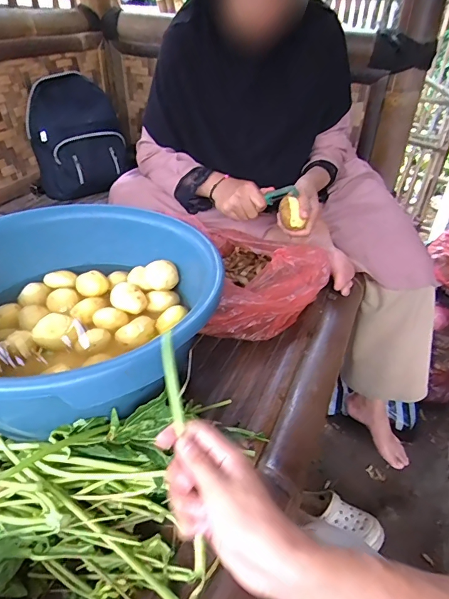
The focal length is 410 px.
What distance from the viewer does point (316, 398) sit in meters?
0.606

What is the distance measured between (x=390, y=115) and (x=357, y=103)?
0.086m

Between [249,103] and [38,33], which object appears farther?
[38,33]

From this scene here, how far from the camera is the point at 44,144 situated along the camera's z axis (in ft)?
3.353

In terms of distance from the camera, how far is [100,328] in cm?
57.7

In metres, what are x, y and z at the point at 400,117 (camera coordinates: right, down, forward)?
(0.435, -0.451, 1.027)

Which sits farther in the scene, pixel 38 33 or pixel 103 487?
pixel 38 33

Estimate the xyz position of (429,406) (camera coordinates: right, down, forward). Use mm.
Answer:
(643, 336, 1304)

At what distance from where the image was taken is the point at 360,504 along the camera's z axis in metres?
1.085

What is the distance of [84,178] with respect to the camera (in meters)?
1.066

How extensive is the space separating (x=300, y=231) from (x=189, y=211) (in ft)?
0.811

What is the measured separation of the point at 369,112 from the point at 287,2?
452 mm

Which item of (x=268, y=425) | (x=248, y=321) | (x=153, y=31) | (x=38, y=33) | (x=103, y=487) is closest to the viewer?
(x=103, y=487)

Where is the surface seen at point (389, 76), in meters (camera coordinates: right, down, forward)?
(0.389, -0.523, 0.976)

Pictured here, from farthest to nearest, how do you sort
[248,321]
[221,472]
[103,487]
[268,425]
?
1. [248,321]
2. [268,425]
3. [103,487]
4. [221,472]

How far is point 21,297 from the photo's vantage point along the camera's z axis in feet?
2.059

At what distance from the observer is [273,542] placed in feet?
0.972

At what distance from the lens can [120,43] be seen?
1192mm

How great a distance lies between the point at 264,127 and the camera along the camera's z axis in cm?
86.3

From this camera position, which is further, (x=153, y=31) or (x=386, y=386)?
(x=153, y=31)

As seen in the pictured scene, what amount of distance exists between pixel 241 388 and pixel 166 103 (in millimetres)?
602

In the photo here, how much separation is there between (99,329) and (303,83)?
61.2 cm

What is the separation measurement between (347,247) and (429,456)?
72.4 cm
